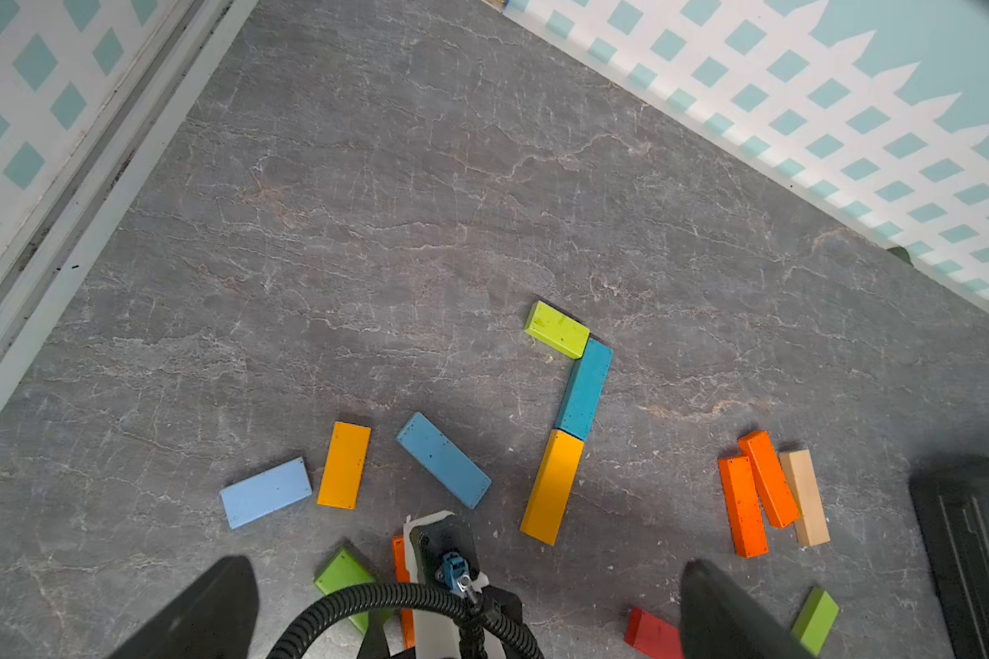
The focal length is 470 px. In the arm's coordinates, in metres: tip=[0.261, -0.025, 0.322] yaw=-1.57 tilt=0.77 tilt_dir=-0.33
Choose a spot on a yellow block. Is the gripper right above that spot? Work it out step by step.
Yellow block: at (548, 504)
Spot straight below the gripper: (353, 485)
Gap right in the picture ~ 0.170 m
Gap up in the picture ~ -0.019 m
Picture right, in the arm's axes = (cos(yaw), sin(yaw)) = (cos(-1.57), sin(-1.57)) = (0.001, -1.000)
Picture up, in the arm's axes = (-sin(yaw), cos(yaw)) = (1.000, 0.001)
Move = gap right * picture right + gap up * picture up = 0.170 * (0.001, -1.000) + (-0.019) * (1.000, 0.001) = (-0.019, -0.170) m
Goal = tip + move = (0.261, -0.025) + (-0.019, -0.170) = (0.242, -0.195) m
Length of the move = sqrt((-0.019)**2 + (-0.170)**2) = 0.171 m
Lined up (within 0.02 m)? 0.171 >= 0.02, so no
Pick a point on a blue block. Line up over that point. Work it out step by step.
Blue block: at (422, 441)
Spot straight below the gripper: (353, 485)
Gap right in the picture ~ 0.056 m
Gap up in the picture ~ 0.032 m
Picture right, in the arm's axes = (cos(yaw), sin(yaw)) = (cos(-1.57), sin(-1.57)) = (0.001, -1.000)
Picture up, in the arm's axes = (-sin(yaw), cos(yaw)) = (1.000, 0.001)
Move = gap right * picture right + gap up * picture up = 0.056 * (0.001, -1.000) + 0.032 * (1.000, 0.001) = (0.032, -0.056) m
Goal = tip + move = (0.261, -0.025) + (0.032, -0.056) = (0.293, -0.081) m
Length of the move = sqrt(0.032**2 + (-0.056)**2) = 0.064 m
Already lined up (within 0.02 m)? 0.064 >= 0.02, so no
